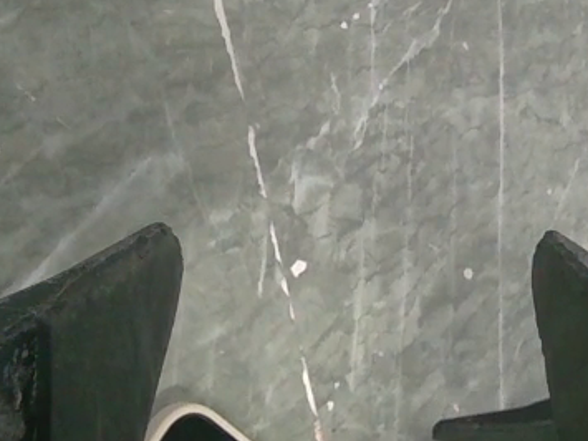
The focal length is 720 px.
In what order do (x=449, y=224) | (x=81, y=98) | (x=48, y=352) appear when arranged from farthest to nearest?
(x=449, y=224) > (x=81, y=98) > (x=48, y=352)

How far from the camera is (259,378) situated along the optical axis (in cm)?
29.6

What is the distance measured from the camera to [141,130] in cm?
27.7

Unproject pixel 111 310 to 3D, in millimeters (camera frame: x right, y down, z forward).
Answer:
(-28, 14, 118)

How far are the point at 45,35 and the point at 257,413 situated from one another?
0.533 ft

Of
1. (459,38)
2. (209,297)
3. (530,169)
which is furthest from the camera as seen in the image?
(530,169)

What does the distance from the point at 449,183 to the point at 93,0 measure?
0.201m

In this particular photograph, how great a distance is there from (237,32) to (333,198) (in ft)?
0.279

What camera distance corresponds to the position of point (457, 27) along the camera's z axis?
39.8cm

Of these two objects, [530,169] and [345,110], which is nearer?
[345,110]

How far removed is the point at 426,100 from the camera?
375 millimetres

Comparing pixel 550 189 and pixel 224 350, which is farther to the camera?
pixel 550 189

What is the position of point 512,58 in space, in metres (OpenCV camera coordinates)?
(0.137, -0.101, 0.429)

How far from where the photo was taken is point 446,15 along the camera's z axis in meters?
0.394

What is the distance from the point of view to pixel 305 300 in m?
0.313

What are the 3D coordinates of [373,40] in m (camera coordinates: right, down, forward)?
(0.041, -0.092, 0.356)

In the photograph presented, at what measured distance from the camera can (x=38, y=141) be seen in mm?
254

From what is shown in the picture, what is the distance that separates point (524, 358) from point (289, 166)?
0.186 meters

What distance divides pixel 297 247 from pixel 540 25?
257 mm

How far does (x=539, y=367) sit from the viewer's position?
40.6 cm

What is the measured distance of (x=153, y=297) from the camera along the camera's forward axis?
0.137 meters

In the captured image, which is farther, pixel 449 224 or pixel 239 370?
pixel 449 224

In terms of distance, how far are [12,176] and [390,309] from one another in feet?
0.580
